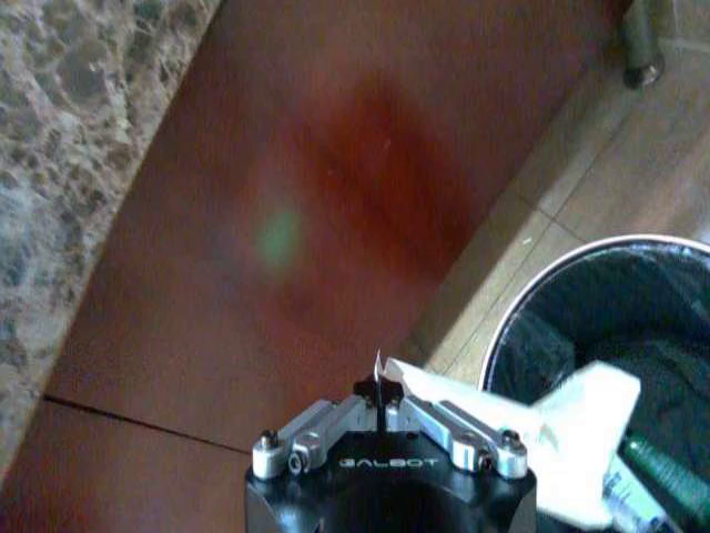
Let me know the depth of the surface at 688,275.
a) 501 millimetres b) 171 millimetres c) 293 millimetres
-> c
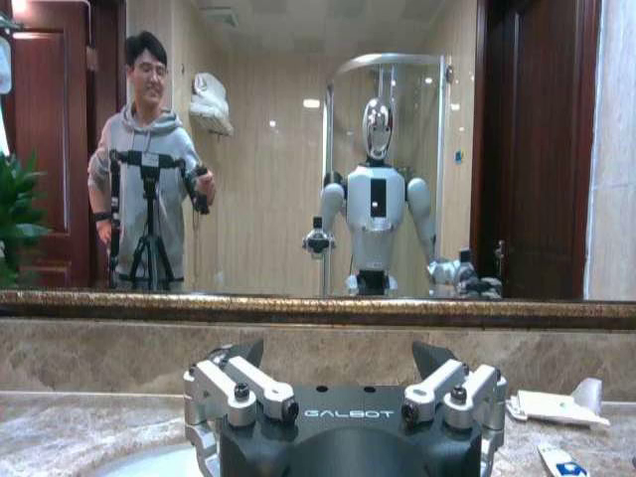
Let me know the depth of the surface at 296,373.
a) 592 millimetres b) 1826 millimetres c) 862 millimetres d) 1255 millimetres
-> a
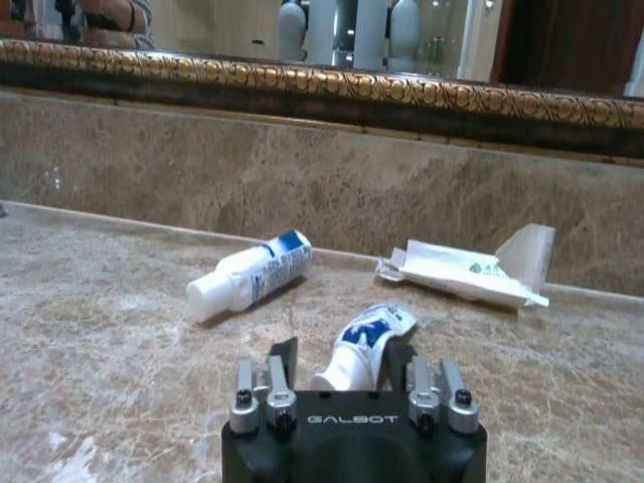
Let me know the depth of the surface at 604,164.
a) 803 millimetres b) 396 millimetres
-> b
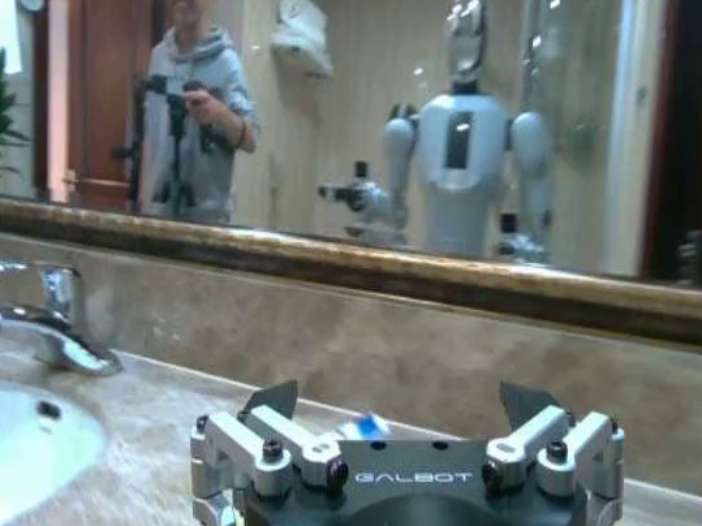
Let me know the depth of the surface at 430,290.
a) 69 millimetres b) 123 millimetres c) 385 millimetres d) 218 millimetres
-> c
